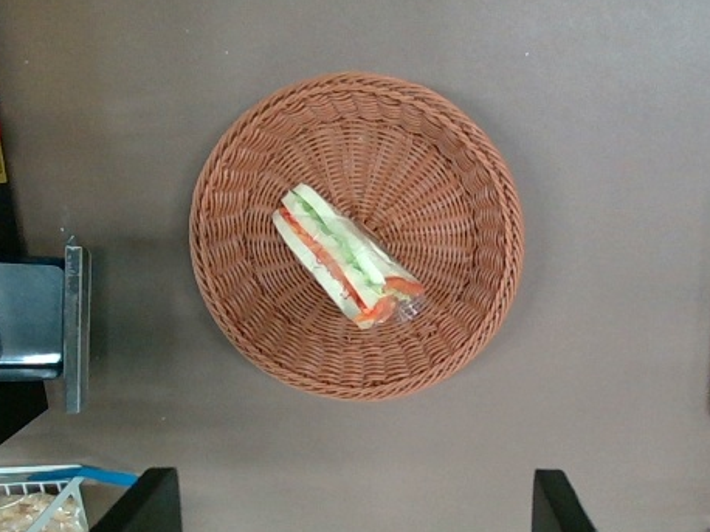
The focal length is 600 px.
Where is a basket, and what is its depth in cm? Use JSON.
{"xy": [241, 155], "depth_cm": 52.3}
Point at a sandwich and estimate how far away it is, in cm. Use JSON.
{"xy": [346, 256], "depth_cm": 48.9}
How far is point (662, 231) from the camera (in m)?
0.574
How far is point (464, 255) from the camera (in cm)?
56.9
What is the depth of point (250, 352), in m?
0.560
